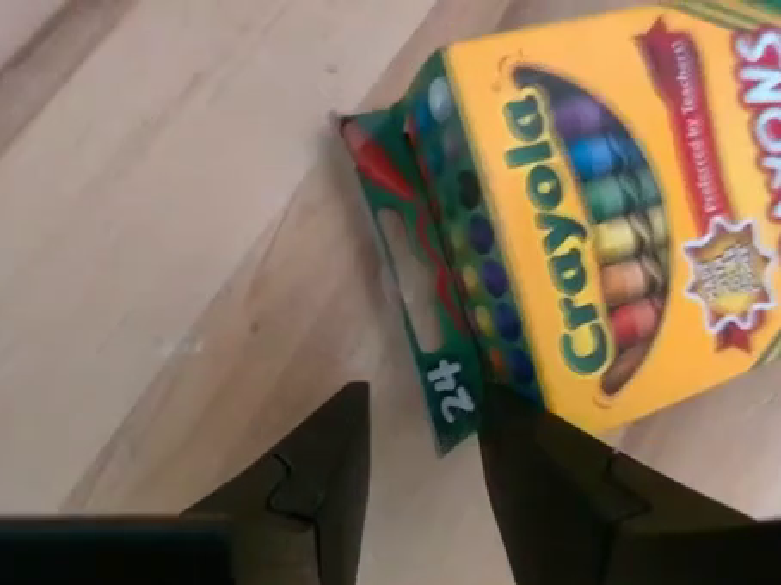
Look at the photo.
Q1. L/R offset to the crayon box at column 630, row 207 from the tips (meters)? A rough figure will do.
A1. 0.04 to the right

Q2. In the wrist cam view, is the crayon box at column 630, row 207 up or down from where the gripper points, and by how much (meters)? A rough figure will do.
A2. 0.04 up

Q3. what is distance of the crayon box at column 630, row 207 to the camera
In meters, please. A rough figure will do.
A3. 0.10

